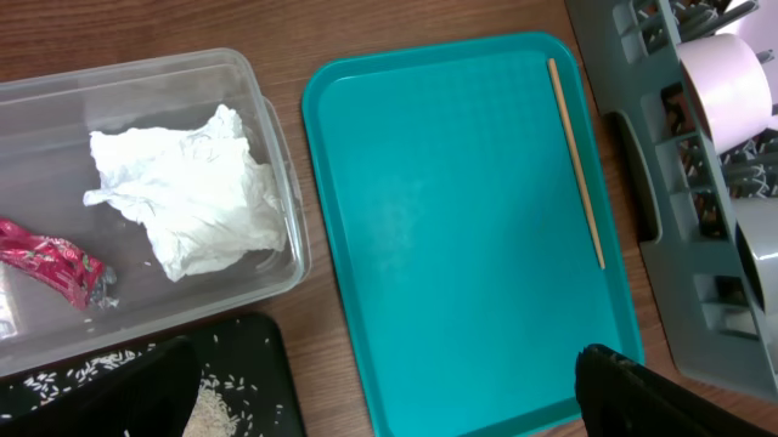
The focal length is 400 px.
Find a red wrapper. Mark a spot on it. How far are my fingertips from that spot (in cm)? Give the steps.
Where the fingertips would meet: at (385, 359), depth ≈ 9.5 cm
Red wrapper: at (55, 262), depth ≈ 32.0 cm
Ahead = object depth - fingertip depth = 32.0 - 9.5 = 22.5 cm
Right of the fingertips ≈ -27.4 cm
Down from the fingertips ≈ 0.2 cm
Total distance = sqrt(ahead^2 + right^2 + down^2) = sqrt(22.5^2 + (-27.4)^2 + 0.2^2) = 35.5 cm
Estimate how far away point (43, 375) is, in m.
0.341
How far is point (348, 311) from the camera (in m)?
0.383
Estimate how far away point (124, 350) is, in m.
0.354
